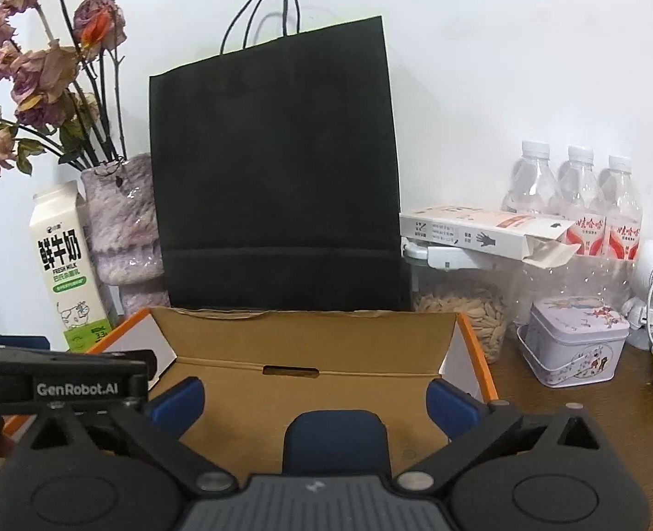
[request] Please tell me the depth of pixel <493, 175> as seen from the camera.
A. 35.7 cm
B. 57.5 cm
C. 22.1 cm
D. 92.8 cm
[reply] A. 35.7 cm
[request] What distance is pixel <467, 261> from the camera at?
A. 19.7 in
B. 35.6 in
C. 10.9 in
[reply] C. 10.9 in
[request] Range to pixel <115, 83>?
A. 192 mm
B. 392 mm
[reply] B. 392 mm
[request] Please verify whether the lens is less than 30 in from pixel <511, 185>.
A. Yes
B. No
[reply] A. Yes
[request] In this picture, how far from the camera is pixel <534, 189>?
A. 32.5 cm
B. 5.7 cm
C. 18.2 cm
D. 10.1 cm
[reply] A. 32.5 cm
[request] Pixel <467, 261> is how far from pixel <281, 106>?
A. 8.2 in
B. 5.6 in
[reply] A. 8.2 in
